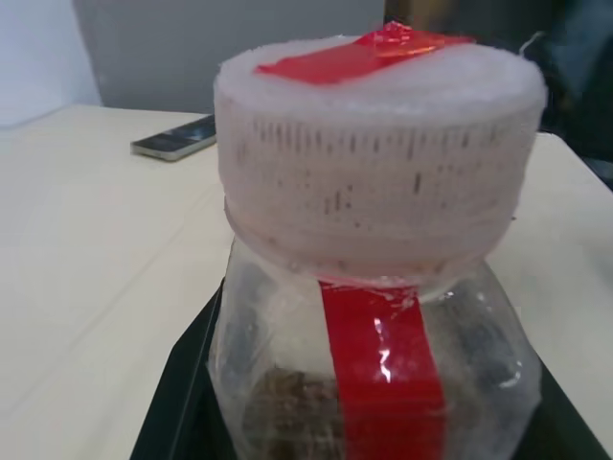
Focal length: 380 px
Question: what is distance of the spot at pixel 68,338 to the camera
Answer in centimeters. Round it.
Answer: ~23 centimeters

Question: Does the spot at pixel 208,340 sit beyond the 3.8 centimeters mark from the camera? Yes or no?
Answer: yes

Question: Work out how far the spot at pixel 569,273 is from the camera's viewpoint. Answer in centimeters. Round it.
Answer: ~28 centimeters

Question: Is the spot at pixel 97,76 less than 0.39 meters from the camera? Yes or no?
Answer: no

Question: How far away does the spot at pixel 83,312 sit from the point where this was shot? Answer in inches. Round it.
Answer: ~10 inches

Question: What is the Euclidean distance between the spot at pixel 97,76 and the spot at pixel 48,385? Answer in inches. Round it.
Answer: ~28 inches

